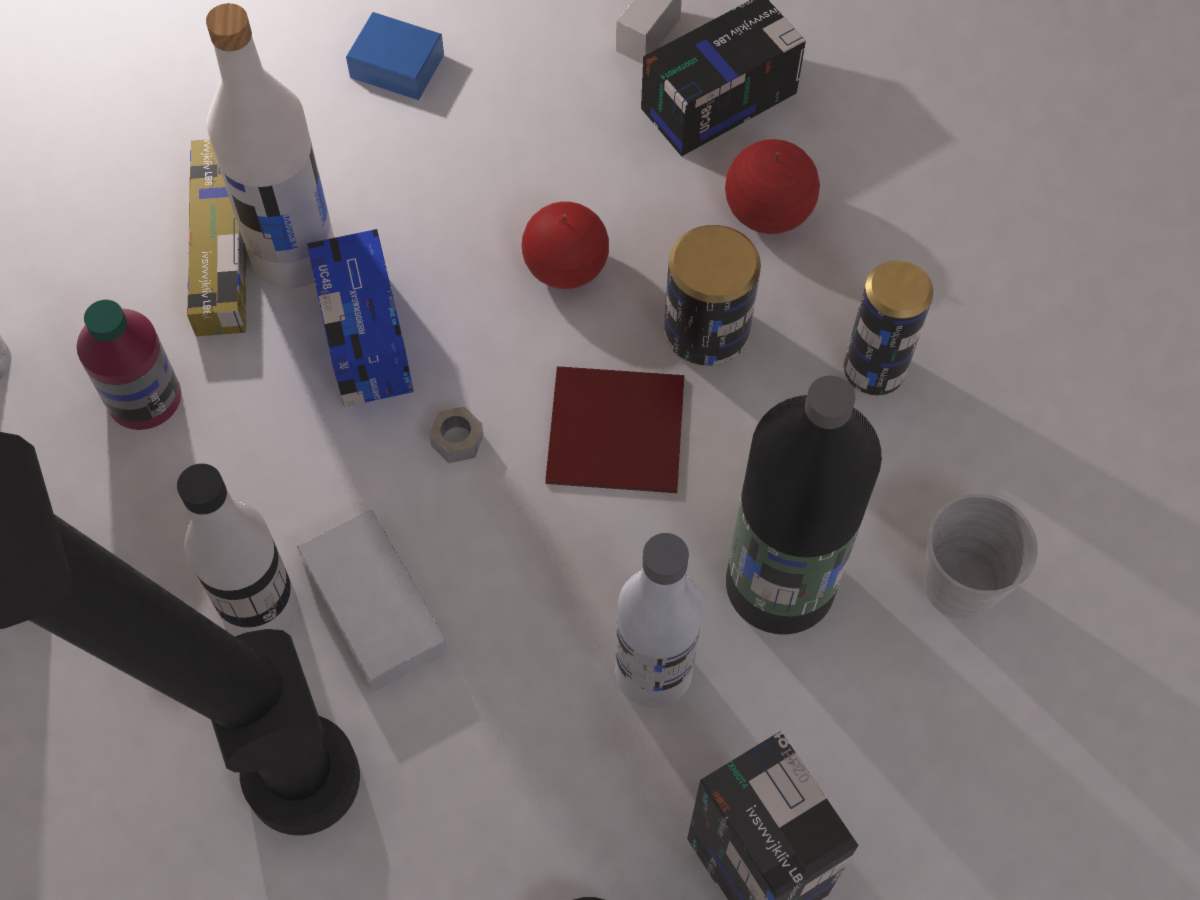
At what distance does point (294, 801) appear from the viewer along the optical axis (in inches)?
47.70

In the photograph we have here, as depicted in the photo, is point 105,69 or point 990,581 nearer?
point 990,581

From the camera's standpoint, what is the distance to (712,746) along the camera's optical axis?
126.8 centimetres

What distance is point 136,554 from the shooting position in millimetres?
1336

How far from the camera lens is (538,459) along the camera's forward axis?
1376mm

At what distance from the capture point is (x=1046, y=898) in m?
1.218

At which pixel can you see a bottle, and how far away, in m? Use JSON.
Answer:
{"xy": [235, 556], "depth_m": 1.167}

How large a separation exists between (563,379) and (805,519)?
0.352 m

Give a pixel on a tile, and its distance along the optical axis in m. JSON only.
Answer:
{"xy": [615, 430], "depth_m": 1.383}

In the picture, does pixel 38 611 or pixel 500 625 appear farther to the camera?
pixel 500 625

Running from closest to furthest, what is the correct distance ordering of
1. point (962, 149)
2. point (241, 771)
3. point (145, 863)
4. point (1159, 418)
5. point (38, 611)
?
point (38, 611) → point (241, 771) → point (145, 863) → point (1159, 418) → point (962, 149)

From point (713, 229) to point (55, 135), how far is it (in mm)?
623

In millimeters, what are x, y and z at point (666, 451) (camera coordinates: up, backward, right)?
(-1, -1374, 55)

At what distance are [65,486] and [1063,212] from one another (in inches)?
35.19

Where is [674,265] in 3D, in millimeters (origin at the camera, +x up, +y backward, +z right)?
(147, -1332, 60)

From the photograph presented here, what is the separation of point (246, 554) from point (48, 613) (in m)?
0.360

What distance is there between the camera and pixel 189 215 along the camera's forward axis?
1440 mm

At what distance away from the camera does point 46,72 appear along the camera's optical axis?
1.553m

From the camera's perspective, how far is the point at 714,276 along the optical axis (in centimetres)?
132.7
